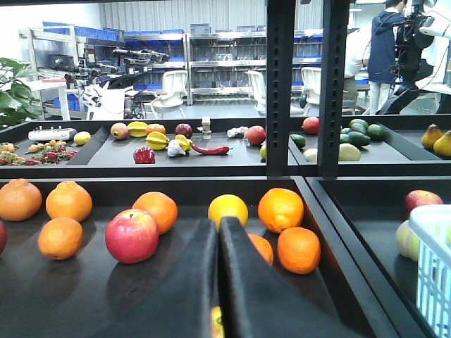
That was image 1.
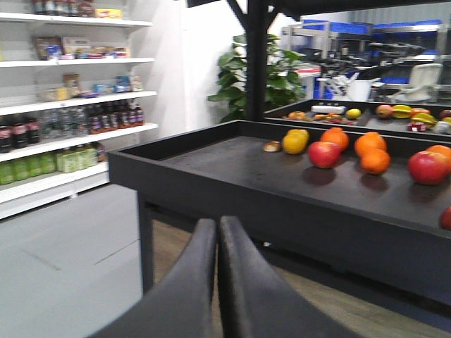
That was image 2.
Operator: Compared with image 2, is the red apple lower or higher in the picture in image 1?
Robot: lower
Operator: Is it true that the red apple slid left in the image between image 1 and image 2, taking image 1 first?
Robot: no
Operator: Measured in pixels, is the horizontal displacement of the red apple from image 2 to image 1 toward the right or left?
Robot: left
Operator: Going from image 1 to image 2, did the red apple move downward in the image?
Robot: no
